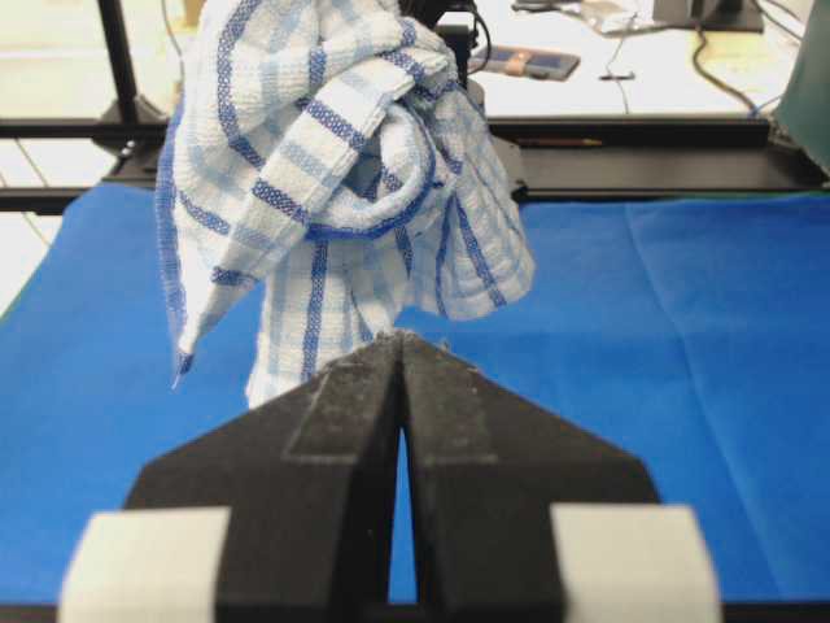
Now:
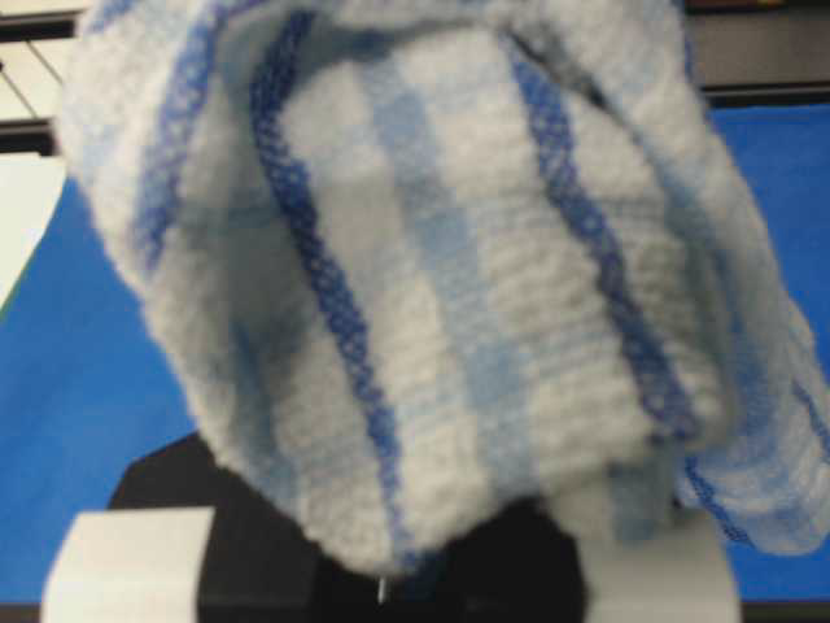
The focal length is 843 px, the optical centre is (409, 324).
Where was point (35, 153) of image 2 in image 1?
[31, 213]
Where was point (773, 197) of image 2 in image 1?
[579, 256]
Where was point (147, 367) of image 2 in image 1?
[121, 344]
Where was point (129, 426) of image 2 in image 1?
[106, 378]
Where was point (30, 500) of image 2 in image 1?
[31, 421]
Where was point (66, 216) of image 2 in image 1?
[58, 251]
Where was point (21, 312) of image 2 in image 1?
[22, 310]
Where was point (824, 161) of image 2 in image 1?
[616, 236]
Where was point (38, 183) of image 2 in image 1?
[33, 232]
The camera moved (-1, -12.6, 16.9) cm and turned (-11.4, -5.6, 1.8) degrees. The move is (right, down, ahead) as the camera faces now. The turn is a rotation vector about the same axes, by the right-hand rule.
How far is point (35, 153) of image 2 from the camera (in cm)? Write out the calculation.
Match in image 1: (31, 213)
Lens distortion: small
Corrected for the turn = (31, 213) rotated by (11.4, 5.6, -1.8) degrees = (106, 54)
Shift in y = 54 - 153 = -99 px
Pixels from centre = 54 - 324 = -270 px
Depth = (focal length * move down - pixels from centre * move ahead) / shift = (843 * (-12.6) - (-270) * 16.9) / (-99) = (-10621.8 - (-4563)) / (-99) = -6058.8 / (-99) = 61.2 cm
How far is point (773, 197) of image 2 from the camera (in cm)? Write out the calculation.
Match in image 1: (579, 256)
Lens distortion: small
Corrected for the turn = (579, 256) rotated by (11.4, 5.6, -1.8) degrees = (670, 71)
Shift in y = 71 - 197 = -126 px
Pixels from centre = 71 - 324 = -253 px
Depth = (focal length * move down - pixels from centre * move ahead) / shift = (843 * (-12.6) - (-253) * 16.9) / (-126) = (-10621.8 - (-4275.7)) / (-126) = -6346.1 / (-126) = 50.4 cm
